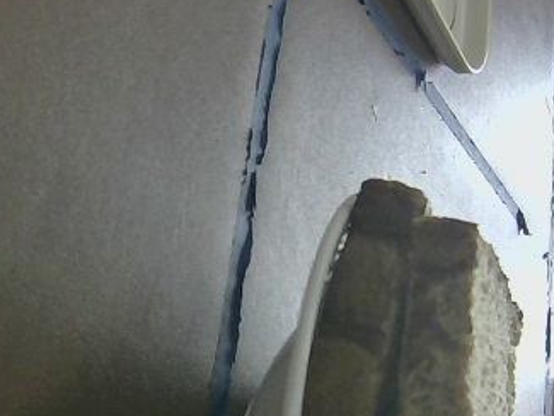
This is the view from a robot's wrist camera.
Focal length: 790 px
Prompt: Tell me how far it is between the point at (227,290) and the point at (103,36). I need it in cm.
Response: approximately 7.9 cm

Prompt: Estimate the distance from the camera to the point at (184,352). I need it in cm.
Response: approximately 20.9 cm

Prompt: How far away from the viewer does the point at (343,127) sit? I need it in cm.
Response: approximately 30.7 cm

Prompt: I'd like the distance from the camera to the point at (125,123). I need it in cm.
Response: approximately 19.7 cm

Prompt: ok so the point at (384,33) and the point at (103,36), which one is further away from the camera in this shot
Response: the point at (384,33)

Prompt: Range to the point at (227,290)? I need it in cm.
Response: approximately 22.9 cm

